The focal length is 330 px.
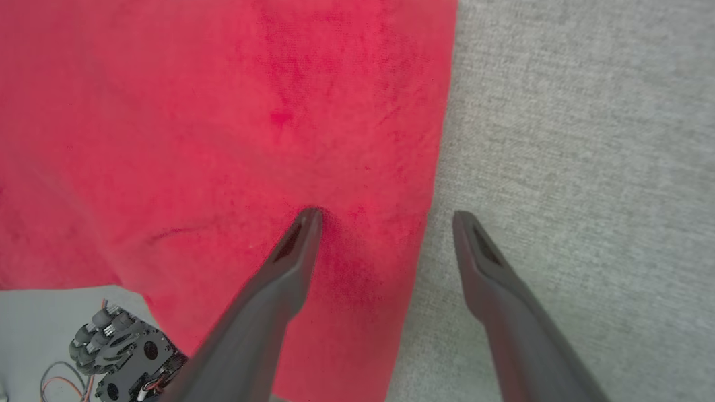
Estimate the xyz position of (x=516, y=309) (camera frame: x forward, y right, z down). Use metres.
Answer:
(0.071, 0.034, 0.023)

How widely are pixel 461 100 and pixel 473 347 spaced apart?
0.289 ft

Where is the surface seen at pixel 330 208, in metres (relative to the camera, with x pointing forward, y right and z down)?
(0.118, -0.009, 0.003)

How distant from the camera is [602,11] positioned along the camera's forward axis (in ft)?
0.303

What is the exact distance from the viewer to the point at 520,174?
10.6 cm

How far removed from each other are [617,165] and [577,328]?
0.054 m

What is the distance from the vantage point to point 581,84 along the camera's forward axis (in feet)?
0.317

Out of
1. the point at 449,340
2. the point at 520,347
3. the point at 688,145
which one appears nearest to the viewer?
the point at 520,347

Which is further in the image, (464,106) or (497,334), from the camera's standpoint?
(464,106)

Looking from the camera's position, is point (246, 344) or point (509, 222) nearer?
point (246, 344)

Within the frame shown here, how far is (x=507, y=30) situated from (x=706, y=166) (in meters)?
0.072

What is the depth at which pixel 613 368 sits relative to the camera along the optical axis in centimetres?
10.4

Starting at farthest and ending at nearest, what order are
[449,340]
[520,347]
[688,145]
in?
1. [449,340]
2. [688,145]
3. [520,347]

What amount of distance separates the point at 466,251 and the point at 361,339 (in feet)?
0.178

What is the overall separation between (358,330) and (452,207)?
55mm

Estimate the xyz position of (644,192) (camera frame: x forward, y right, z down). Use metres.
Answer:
(0.094, 0.087, -0.002)

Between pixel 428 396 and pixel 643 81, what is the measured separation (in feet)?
0.435

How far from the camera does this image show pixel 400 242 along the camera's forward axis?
115 millimetres

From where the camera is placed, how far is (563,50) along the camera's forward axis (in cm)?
9.7

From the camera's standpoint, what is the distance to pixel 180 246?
0.140 m

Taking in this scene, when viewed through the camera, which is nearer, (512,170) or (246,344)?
(246,344)

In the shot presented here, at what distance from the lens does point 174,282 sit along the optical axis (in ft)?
0.481

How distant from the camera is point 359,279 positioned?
122 mm
